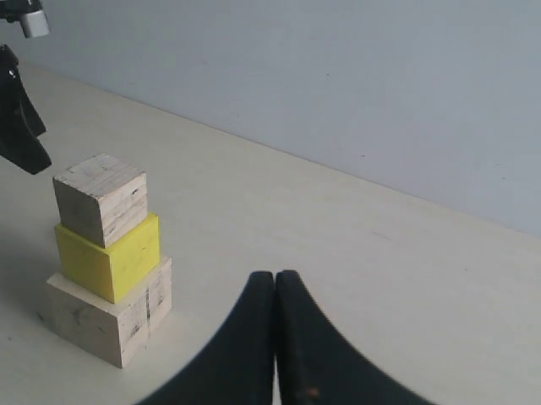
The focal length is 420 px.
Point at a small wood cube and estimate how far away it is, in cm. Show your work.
Location: (100, 193)
Edges: (61, 222), (145, 176)
Size in pixels = sqrt((145 - 61)^2 + (222 - 176)^2) = 96 px
Actual size ≈ 7.8 cm
Depth = focal length * actual size / size in pixels = 420 * 7.8 / 96 = 34.1 cm
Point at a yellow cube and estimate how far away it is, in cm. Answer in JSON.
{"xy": [110, 270], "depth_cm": 34.2}
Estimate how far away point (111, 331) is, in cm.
37.2
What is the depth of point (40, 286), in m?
0.46
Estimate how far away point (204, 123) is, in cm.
82.5
